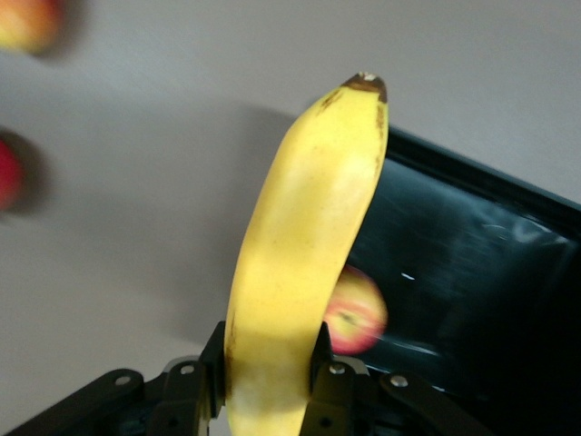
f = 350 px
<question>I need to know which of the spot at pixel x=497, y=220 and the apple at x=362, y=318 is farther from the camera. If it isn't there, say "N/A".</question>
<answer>The spot at pixel x=497, y=220.</answer>
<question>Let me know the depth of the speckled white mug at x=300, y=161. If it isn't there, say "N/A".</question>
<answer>N/A</answer>
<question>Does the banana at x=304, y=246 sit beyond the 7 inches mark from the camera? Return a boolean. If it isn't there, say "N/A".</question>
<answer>False</answer>
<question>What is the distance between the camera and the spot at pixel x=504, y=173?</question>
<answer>13.2 inches.</answer>
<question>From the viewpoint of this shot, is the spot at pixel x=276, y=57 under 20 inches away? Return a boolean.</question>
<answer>True</answer>
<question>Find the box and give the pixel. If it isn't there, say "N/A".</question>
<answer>x=481, y=273</answer>
